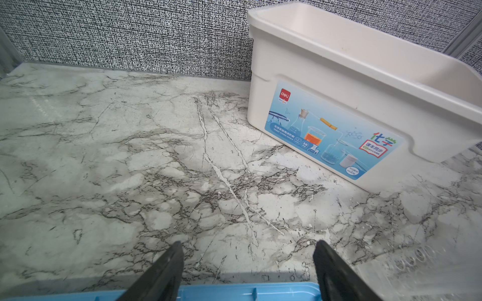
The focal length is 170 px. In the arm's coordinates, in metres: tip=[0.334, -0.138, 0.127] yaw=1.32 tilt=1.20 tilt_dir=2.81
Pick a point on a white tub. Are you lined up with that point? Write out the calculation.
White tub: at (367, 80)
Where the gripper would land if lowered straight down: (225, 282)
Error right in the image ≈ 0.133 m
Error up in the image ≈ 0.160 m
Image right, in the arm's axes = (cos(yaw), sin(yaw)) = (cos(1.32), sin(1.32)) = (0.248, 0.969)
Image up, in the arm's axes = (-sin(yaw), cos(yaw)) = (-0.969, 0.248)
Move = error right × image right + error up × image up = 0.133 × (0.248, 0.969) + 0.160 × (-0.969, 0.248) = (-0.122, 0.169) m
New position = tip + move = (0.334, -0.138) + (-0.122, 0.169) = (0.212, 0.031) m
Distance to move = √((-0.122)² + 0.169²) = 0.208 m
Lined up (within 0.02 m)? 0.208 ≥ 0.02, so no
